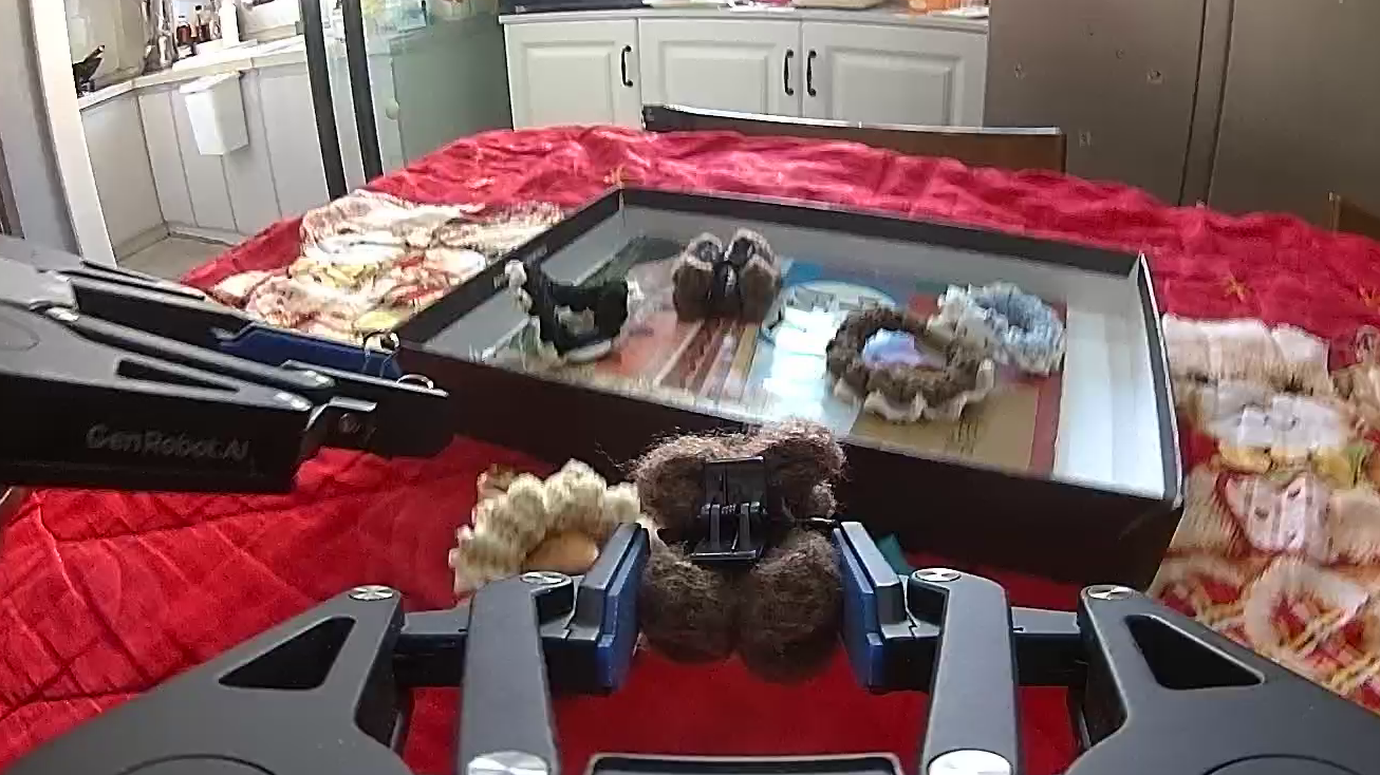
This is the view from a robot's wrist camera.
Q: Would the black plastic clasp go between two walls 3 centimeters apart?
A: yes
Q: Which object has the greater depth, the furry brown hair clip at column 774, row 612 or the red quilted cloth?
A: the red quilted cloth
